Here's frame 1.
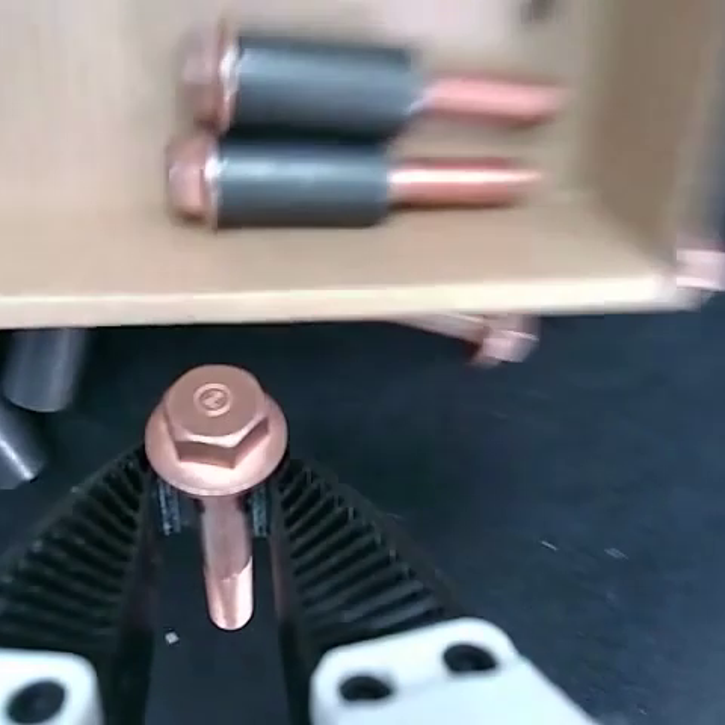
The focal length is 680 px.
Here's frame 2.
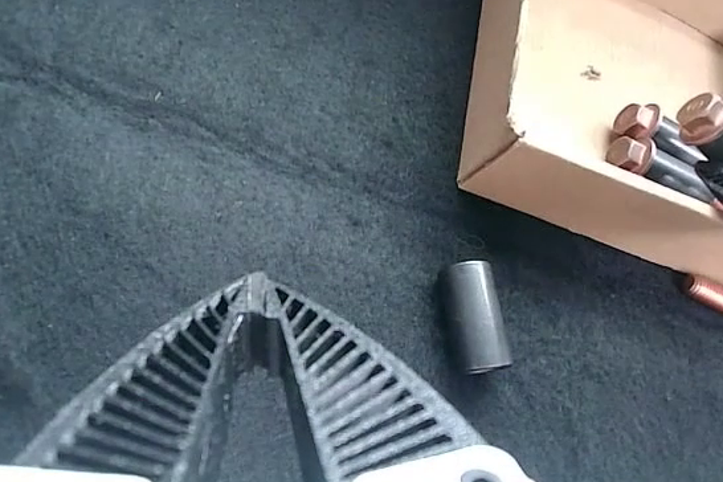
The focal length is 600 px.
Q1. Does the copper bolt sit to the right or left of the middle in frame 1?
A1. left

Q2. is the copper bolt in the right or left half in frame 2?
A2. right

